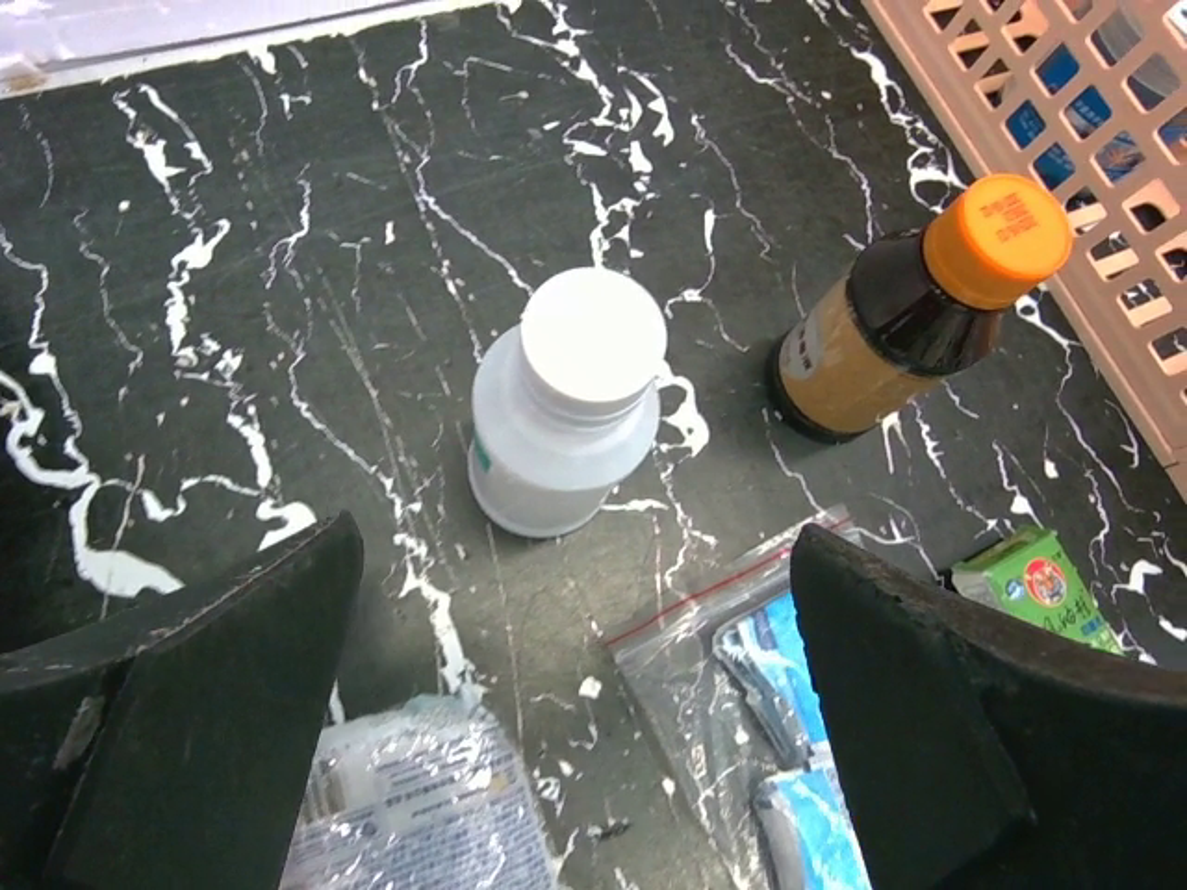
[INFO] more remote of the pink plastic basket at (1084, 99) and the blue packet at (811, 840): The pink plastic basket
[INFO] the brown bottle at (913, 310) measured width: 0.04 m
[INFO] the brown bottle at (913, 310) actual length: 0.10 m
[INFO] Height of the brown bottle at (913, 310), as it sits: 0.10 m
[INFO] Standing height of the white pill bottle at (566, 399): 0.10 m
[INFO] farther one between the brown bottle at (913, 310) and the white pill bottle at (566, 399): The brown bottle
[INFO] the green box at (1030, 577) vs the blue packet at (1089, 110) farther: The blue packet
